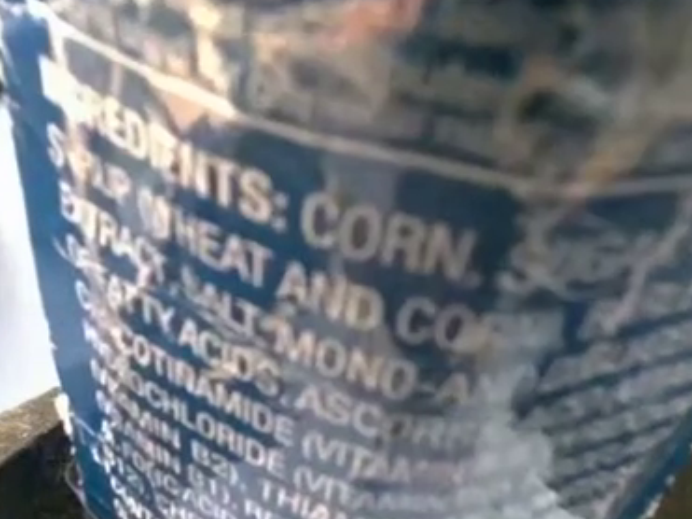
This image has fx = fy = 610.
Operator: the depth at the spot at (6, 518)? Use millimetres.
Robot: 64 millimetres
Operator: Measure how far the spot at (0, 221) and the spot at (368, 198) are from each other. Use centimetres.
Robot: 27.3 centimetres
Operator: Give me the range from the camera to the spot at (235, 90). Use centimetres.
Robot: 4.0 centimetres
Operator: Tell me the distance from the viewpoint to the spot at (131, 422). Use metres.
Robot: 0.059 metres
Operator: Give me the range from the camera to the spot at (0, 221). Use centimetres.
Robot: 26.3 centimetres
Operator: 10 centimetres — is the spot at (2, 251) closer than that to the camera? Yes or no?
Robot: no
